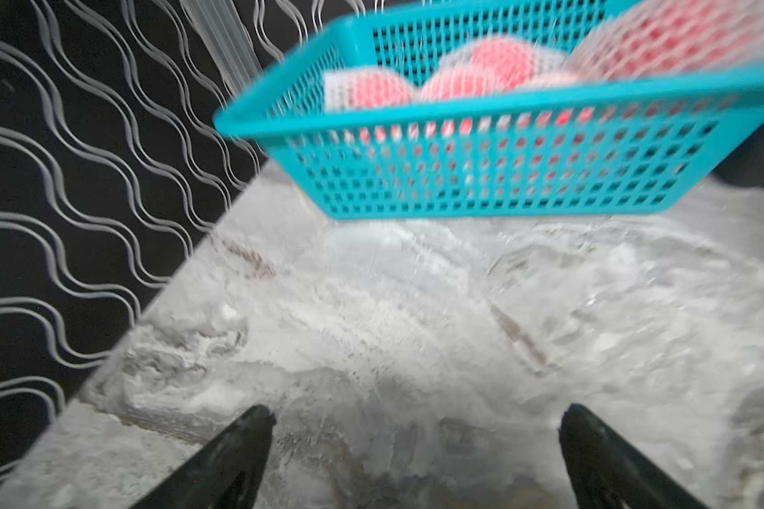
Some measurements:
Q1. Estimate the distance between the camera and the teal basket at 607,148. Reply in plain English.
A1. 18.1 cm, roughly.

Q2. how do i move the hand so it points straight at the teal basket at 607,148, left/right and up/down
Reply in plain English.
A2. Move the gripper 11.2 cm to the right and 6.0 cm up.

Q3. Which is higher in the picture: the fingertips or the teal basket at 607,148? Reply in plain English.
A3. In the picture, the teal basket at 607,148 appears higher than the fingertips.

